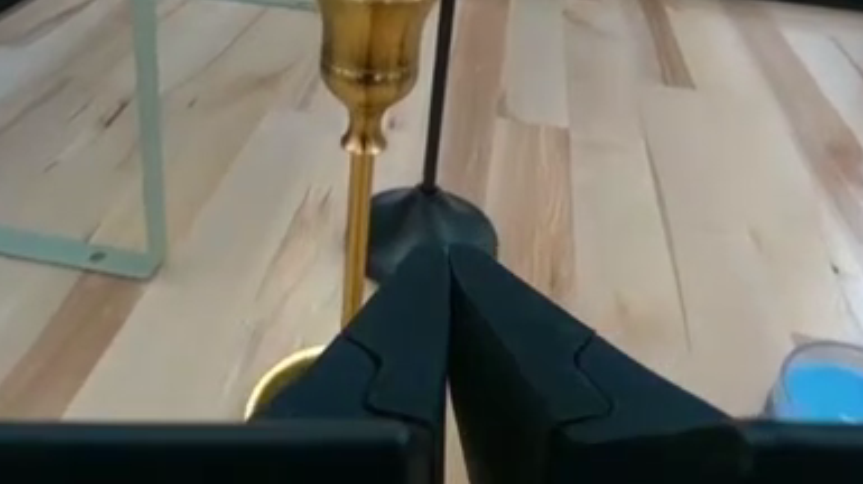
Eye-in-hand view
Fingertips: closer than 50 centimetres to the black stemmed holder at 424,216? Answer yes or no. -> Yes.
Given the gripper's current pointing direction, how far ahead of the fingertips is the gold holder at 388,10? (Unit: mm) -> About 61 millimetres.
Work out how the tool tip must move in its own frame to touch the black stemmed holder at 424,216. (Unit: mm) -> Right: 9 millimetres, down: 84 millimetres, forward: 206 millimetres.
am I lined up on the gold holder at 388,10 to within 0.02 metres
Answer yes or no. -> No.
